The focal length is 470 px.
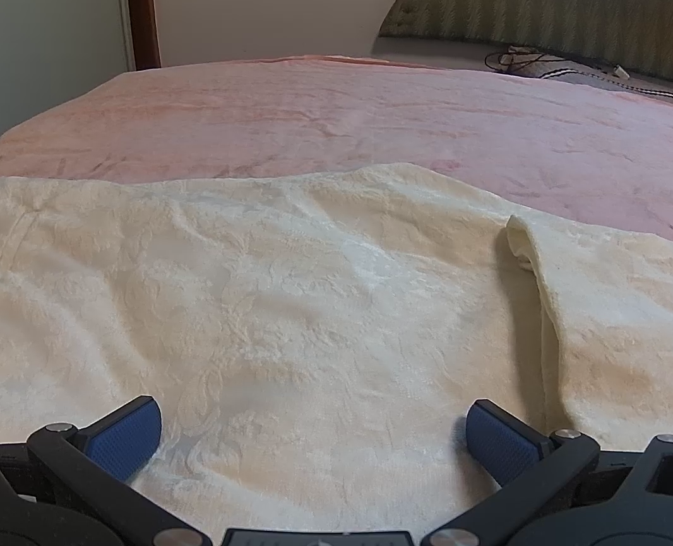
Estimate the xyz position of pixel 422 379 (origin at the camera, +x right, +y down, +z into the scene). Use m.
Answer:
(0.030, 0.038, 0.161)

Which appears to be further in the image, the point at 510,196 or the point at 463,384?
the point at 510,196

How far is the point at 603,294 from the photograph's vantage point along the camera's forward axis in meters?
0.18

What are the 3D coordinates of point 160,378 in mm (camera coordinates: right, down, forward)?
(-63, 38, 158)

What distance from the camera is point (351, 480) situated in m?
0.13

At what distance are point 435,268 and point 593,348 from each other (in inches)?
3.36

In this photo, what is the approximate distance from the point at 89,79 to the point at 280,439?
1.40 m

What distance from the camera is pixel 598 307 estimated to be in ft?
0.56

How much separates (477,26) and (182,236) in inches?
55.05

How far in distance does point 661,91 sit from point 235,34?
1.40m

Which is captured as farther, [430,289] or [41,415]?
[430,289]

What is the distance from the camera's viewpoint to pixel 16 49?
0.82m

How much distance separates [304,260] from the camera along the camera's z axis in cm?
21.1

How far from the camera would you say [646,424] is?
0.14 meters

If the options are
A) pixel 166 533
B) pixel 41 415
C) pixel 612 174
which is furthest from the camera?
pixel 612 174

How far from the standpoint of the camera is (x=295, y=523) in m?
0.12

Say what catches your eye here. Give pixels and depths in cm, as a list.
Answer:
- pink blanket (386, 123): 43.2 cm

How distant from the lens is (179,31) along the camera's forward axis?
1.40m
